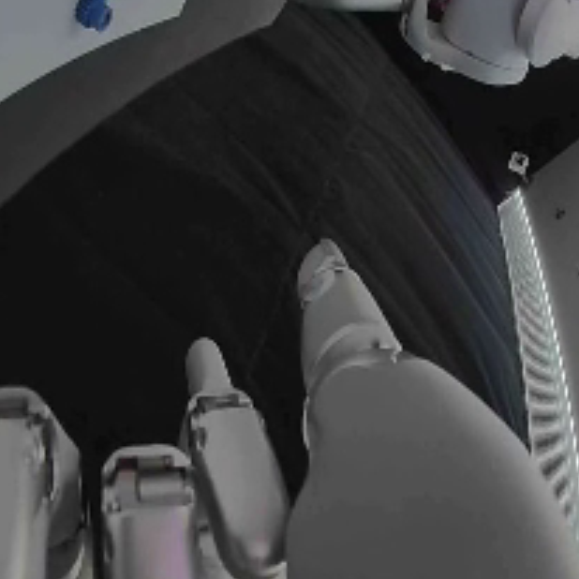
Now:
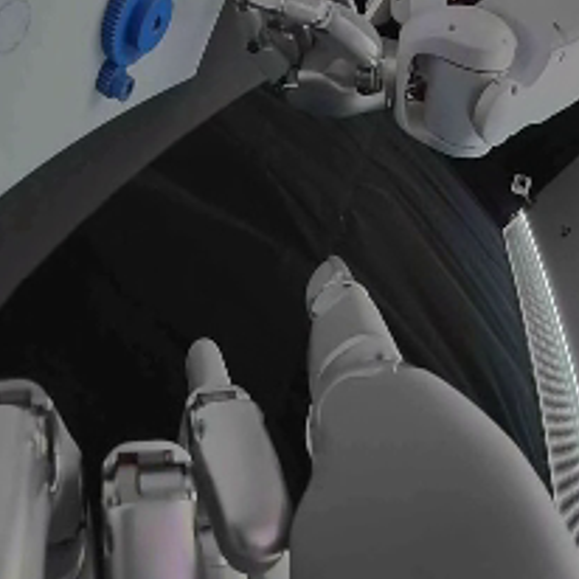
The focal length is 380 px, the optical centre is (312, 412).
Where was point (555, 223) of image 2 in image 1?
[550, 205]
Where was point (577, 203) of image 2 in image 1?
[573, 187]
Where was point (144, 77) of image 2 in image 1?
[124, 9]
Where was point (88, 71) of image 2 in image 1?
[67, 0]
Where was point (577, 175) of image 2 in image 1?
[575, 159]
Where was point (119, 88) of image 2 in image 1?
[97, 18]
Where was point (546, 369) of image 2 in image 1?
[532, 347]
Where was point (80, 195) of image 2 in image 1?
[58, 126]
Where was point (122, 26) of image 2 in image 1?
out of view
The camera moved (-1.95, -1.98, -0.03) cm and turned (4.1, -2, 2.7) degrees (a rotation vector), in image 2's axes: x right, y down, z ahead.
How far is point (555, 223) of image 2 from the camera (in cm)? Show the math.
Match in image 1: (550, 205)
Lens distortion: too large to triangulate
Estimated depth ≈ 233.8 cm
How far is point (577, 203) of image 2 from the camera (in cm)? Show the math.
Match in image 1: (573, 187)
Lens distortion: too large to triangulate
Estimated depth ≈ 218.6 cm
